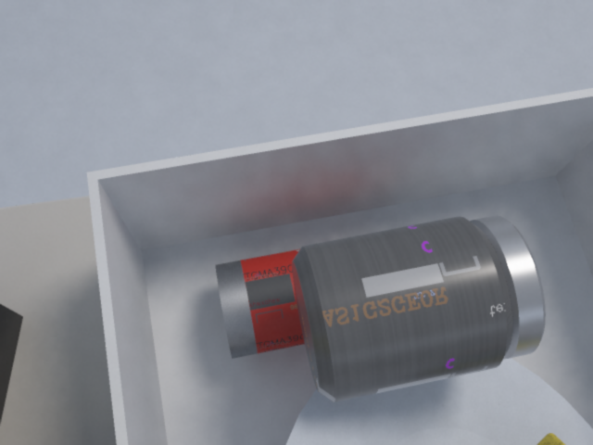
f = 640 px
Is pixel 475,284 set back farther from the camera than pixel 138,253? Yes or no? no
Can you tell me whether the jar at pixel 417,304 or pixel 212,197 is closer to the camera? the jar at pixel 417,304
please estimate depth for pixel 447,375 approx. 28.7 cm
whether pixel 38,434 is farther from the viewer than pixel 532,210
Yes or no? no
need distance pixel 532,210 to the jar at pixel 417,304 approx. 21.1 cm
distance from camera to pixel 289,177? approx. 35.8 cm
